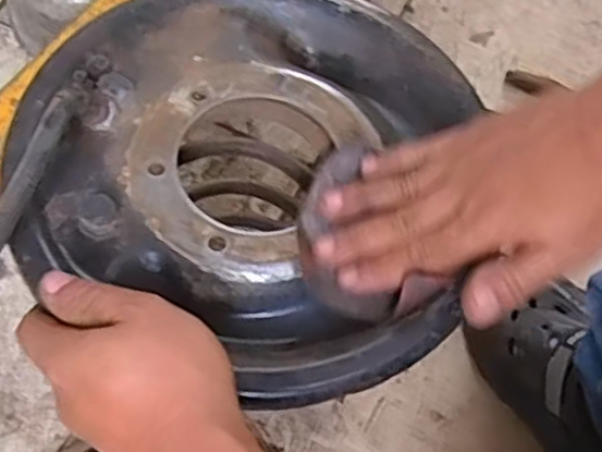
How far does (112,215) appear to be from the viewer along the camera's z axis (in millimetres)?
390

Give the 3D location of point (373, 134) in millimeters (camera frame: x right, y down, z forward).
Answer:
(42, -53, 437)

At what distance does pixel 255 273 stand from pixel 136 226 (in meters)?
0.068

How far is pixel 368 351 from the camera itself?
365mm

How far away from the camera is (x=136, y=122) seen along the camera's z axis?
42.8 centimetres

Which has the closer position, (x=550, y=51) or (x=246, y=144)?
(x=246, y=144)

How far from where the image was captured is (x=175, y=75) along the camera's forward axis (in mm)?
446

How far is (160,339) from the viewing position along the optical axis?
320 mm

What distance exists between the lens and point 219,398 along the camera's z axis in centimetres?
31.1

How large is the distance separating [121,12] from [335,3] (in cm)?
13.3

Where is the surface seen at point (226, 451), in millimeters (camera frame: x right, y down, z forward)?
(-28, 86, 288)

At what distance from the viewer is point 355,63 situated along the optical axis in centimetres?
47.5

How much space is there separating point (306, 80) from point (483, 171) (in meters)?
0.135

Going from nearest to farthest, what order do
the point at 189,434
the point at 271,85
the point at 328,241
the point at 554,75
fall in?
the point at 189,434 → the point at 328,241 → the point at 271,85 → the point at 554,75

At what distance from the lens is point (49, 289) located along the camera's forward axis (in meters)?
0.350

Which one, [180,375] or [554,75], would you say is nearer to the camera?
[180,375]

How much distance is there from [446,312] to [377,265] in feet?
0.136

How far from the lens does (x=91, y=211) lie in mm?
382

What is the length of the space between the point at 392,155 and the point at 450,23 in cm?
48.1

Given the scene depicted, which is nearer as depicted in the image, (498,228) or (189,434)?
(189,434)

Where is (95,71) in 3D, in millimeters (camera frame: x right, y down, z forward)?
(-119, -89, 431)

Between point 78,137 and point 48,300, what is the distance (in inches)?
4.18

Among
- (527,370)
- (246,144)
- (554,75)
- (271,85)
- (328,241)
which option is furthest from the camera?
(554,75)
